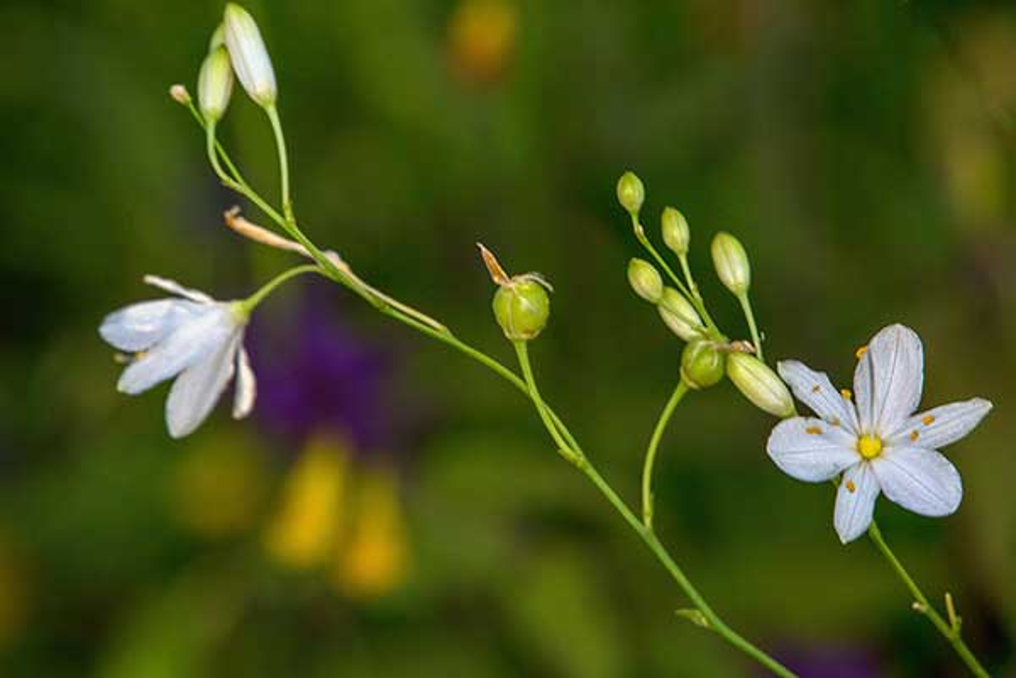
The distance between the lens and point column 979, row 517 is 39 cm.
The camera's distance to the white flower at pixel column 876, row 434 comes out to 26 cm.
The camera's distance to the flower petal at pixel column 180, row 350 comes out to 28 cm.
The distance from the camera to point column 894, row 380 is 26 cm.
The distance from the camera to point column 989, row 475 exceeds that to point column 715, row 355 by 14 cm.
